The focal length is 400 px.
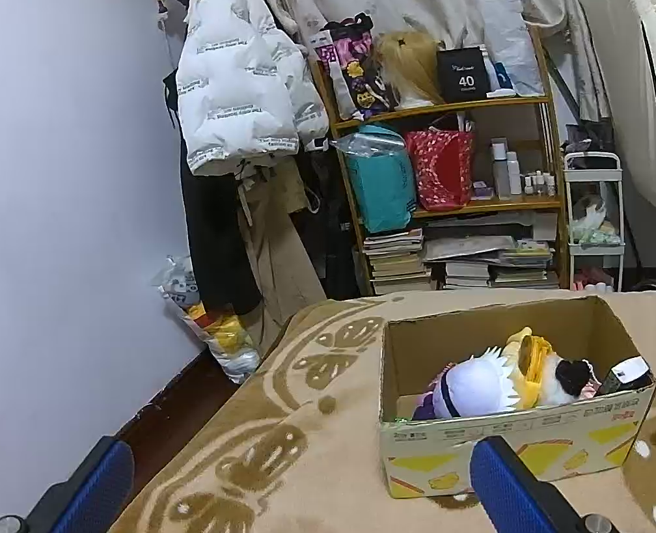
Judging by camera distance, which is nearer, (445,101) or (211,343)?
(445,101)

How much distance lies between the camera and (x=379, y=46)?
115.8cm

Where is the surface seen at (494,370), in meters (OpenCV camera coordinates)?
(0.135, 0.079, 0.295)

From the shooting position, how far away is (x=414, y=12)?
3.873 feet

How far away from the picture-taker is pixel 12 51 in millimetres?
792

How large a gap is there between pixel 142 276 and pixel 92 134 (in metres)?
0.508

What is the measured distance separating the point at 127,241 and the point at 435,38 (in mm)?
1212

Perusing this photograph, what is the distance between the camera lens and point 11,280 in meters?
0.827

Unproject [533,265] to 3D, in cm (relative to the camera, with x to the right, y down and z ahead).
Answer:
(68.3, -2.2, 121.7)

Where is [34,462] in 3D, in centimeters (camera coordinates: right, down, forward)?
(-81.4, 51.4, 79.2)

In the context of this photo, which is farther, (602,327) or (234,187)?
(234,187)

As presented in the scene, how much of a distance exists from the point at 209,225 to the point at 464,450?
3.397ft

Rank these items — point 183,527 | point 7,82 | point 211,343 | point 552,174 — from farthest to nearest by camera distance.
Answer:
point 211,343 > point 552,174 > point 7,82 > point 183,527

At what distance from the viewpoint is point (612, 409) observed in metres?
0.249

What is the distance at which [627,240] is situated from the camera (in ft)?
4.058

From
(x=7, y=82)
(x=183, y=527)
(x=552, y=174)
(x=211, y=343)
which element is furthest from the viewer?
(x=211, y=343)

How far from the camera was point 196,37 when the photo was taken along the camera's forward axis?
3.080 ft

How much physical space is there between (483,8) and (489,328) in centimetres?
106.5

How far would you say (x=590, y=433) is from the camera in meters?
0.263

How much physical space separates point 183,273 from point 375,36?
1.035 metres

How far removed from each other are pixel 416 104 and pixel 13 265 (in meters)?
1.259

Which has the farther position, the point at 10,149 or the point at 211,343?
the point at 211,343

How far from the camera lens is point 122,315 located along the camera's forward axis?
114.1 cm
